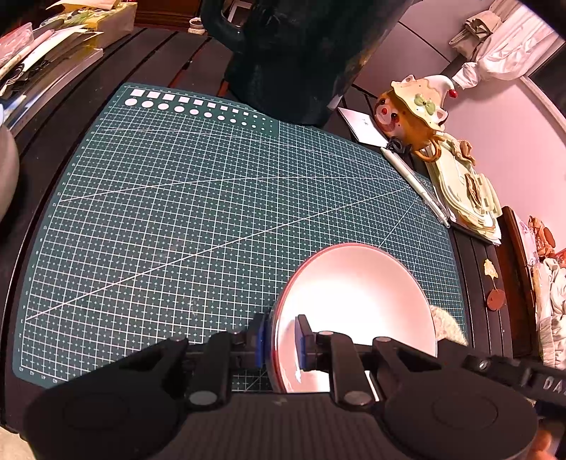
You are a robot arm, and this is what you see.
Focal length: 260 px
Q1. Compute the depth of point x=486, y=212 in camera coordinates.
[A] 36.7cm [B] 20.9cm [C] 64.4cm
A1. A

Q2. If you measured straight from point x=318, y=41 to point x=337, y=214 with a ruler, what would you get?
[A] 8.3cm [B] 17.6cm
A2. B

Q3. How far off is point x=194, y=394 from whoever took this picture?
[A] 6.0cm [B] 1.5cm [C] 3.0cm
A3. A

